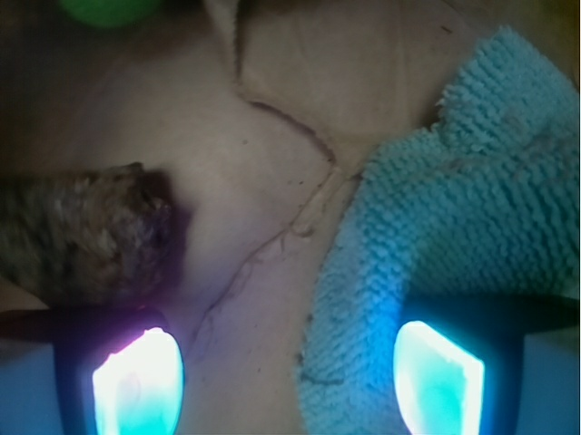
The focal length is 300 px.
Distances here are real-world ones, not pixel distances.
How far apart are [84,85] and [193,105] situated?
32 millimetres

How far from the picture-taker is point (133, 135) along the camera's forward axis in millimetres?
78

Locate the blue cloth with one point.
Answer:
(473, 226)

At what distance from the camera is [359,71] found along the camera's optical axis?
7.8 cm

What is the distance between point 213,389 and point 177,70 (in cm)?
8.6

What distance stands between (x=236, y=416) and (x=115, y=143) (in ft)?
0.262

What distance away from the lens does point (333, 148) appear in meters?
0.078

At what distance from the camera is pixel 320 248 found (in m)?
0.079

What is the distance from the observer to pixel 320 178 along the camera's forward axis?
3.07 inches

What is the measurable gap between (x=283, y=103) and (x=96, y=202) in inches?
2.04

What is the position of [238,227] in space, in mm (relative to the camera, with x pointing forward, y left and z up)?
(78, 10, -2)

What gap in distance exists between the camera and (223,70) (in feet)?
0.255

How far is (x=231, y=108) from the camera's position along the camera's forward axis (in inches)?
3.06

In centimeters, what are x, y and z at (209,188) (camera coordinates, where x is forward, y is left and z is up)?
(7.8, 1.7, 0.8)

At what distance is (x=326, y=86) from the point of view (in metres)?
0.078
